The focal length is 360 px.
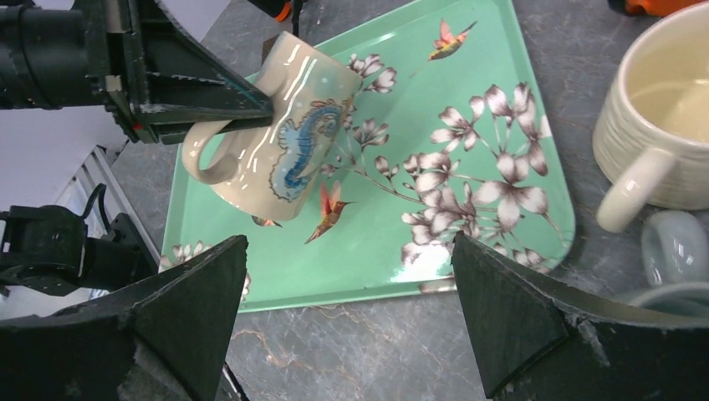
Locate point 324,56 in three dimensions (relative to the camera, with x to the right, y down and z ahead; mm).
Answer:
(-20, -106, 264)

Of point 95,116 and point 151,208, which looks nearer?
point 151,208

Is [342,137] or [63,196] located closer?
[342,137]

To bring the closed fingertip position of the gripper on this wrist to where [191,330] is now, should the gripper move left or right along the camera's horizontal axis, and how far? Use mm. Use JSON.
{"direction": "left", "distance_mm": 42}

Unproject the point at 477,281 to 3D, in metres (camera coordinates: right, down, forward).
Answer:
(0.041, 0.026, 0.119)

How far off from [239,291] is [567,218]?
23.3cm

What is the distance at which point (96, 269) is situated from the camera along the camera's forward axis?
43.4 cm

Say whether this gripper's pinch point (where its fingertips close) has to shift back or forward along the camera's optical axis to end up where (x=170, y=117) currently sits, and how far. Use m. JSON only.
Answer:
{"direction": "forward", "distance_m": 0.072}

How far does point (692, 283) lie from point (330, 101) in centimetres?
23.8

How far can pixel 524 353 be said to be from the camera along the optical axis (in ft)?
0.284

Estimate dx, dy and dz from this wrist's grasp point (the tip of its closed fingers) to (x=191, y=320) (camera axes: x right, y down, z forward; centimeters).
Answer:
(-4.2, 1.5, -5.3)

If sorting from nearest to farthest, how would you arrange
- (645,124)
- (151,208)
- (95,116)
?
(645,124) → (151,208) → (95,116)

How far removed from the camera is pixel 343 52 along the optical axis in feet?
1.429

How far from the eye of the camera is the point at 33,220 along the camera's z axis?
0.382m

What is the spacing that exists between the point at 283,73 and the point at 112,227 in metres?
0.431

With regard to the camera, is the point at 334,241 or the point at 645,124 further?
the point at 334,241

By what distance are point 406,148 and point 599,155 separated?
0.157 metres

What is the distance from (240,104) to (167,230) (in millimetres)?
292

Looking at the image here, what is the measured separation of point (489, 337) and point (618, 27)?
1.049 feet

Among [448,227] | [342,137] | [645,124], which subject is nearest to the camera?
[645,124]

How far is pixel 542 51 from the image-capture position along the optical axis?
0.322m

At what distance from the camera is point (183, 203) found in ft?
1.589

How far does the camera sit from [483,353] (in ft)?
0.376

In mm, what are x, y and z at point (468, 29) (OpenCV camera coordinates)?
(116, -173, 361)

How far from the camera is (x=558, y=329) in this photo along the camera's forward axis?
72 mm

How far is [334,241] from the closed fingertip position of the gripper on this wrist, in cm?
20.8

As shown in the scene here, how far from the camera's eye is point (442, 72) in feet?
1.178
